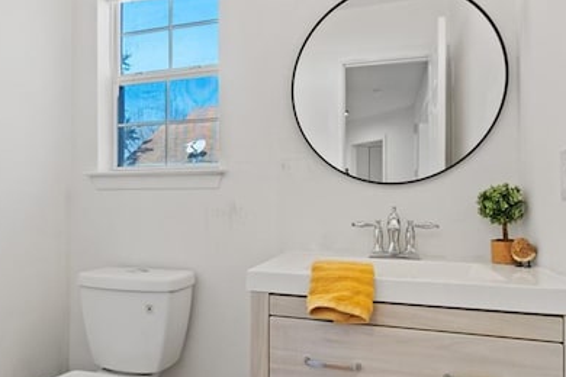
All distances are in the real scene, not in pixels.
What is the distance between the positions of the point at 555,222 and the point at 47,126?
1870 mm

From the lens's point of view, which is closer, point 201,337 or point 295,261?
point 295,261

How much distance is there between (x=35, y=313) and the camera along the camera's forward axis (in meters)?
1.65

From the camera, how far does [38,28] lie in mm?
1726

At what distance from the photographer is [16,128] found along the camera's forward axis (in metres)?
1.60

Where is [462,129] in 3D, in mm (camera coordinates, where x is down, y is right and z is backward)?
(-194, 603, -1474)

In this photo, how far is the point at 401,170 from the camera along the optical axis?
1512 millimetres

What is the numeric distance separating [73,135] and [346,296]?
4.94 ft

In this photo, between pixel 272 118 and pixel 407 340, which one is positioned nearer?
pixel 407 340

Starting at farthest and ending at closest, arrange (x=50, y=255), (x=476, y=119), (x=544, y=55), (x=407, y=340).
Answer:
(x=50, y=255) → (x=476, y=119) → (x=544, y=55) → (x=407, y=340)

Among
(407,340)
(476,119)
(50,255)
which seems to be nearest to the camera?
(407,340)

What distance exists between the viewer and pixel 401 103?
1.54 meters

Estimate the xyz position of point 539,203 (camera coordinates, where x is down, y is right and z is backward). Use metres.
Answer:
(0.05, 0.74, -1.25)

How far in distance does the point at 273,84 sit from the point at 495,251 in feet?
3.20

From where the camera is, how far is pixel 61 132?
1.83m

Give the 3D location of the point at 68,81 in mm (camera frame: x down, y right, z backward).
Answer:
(-483, -983, -1876)

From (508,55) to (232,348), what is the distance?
1439mm

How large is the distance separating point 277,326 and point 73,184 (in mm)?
1279

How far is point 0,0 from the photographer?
156 centimetres

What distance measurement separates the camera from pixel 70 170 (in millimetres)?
1865

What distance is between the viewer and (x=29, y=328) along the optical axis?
161 cm

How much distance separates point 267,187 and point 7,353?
1193mm

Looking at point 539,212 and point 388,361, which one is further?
point 539,212
